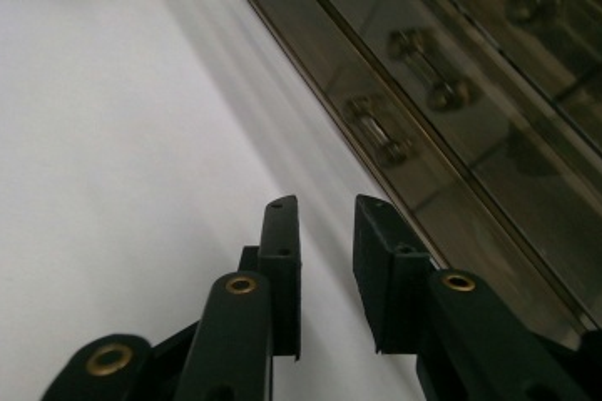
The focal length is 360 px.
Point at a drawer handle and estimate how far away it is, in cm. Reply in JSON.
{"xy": [412, 44], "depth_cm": 12.7}
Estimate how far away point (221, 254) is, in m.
0.123
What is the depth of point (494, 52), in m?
0.112
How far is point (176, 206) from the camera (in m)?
0.126
